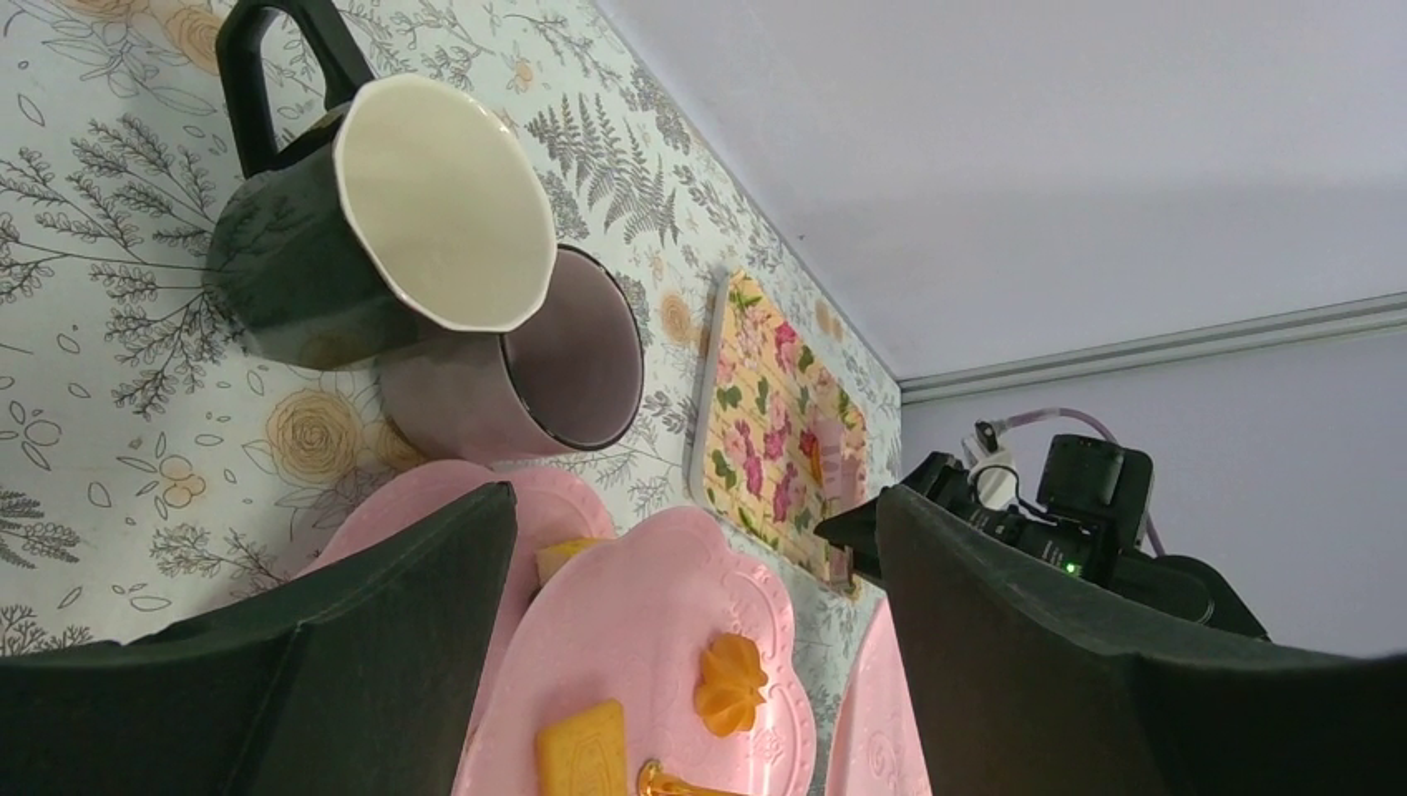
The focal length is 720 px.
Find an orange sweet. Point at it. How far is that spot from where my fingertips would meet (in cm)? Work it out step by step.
Where the fingertips would meet: at (696, 495), depth ≈ 14.9 cm
Orange sweet: at (730, 662), depth ≈ 30.3 cm
Ahead = object depth - fingertip depth = 30.3 - 14.9 = 15.4 cm
Right of the fingertips ≈ 1.2 cm
Down from the fingertips ≈ 9.1 cm
Distance = √(ahead² + right² + down²) = √(15.4² + 1.2² + 9.1²) = 17.9 cm
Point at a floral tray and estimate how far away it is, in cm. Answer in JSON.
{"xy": [774, 393], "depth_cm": 63.7}
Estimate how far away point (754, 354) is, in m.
0.617
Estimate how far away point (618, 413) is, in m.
0.327
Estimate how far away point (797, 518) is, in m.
0.637
